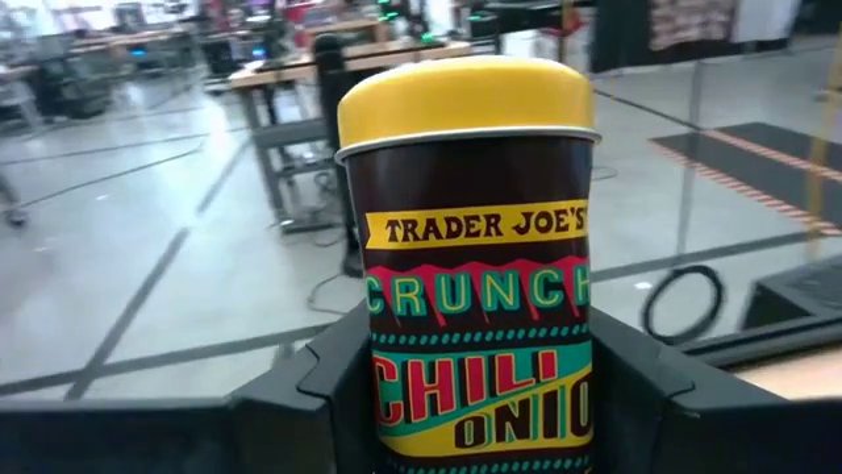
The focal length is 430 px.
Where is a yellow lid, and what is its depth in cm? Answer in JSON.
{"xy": [463, 100], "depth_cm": 6.4}
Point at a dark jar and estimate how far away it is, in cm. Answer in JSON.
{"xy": [476, 263], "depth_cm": 6.6}
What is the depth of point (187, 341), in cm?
170.2
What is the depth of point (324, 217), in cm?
246.0
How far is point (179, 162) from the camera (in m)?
3.781
